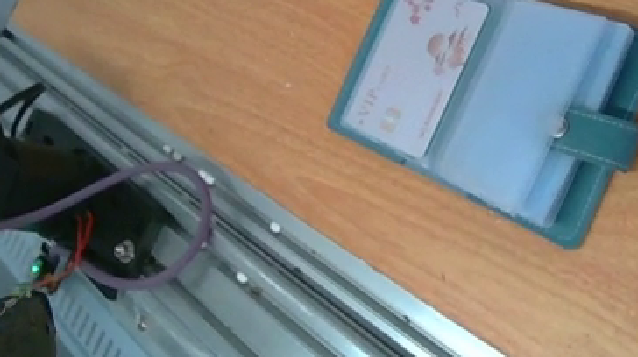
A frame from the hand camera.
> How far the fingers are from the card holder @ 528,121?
22.4 cm
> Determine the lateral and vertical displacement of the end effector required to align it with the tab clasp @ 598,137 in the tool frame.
right: 9.5 cm; down: 7.2 cm
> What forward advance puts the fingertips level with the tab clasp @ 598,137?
18.1 cm
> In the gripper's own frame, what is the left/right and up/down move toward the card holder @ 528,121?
right: 7.0 cm; down: 7.4 cm
